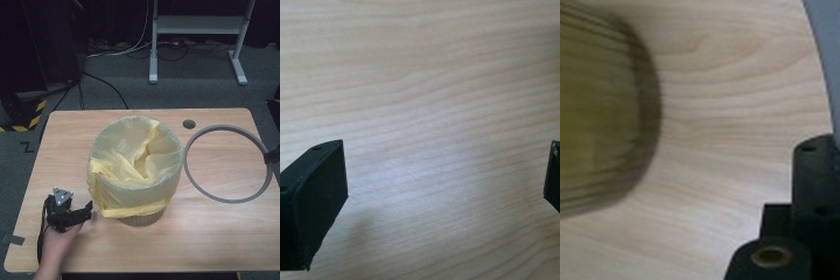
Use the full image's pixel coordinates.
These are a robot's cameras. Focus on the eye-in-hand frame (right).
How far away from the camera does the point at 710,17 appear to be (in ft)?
1.22

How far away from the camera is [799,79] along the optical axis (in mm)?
328

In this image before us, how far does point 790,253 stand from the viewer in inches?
2.82

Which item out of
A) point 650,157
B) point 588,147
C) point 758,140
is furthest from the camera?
point 650,157

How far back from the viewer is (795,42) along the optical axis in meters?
0.33

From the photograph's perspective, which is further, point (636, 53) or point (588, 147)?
point (636, 53)

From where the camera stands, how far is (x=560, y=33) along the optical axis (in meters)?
0.35

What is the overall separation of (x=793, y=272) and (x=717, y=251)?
0.31 meters

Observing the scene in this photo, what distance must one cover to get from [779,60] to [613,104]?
4.96 inches

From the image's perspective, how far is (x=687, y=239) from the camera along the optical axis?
1.272ft

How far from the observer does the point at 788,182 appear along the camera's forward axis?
334 millimetres

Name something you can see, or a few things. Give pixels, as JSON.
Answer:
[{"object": "ring", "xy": [829, 42]}]

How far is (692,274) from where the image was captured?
0.39 metres

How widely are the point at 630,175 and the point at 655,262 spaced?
0.235 feet

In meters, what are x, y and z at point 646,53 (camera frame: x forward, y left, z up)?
(0.410, 0.040, 0.067)

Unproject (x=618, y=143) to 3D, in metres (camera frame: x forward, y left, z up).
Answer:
(0.395, 0.058, -0.003)

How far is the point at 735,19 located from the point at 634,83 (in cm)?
9.4
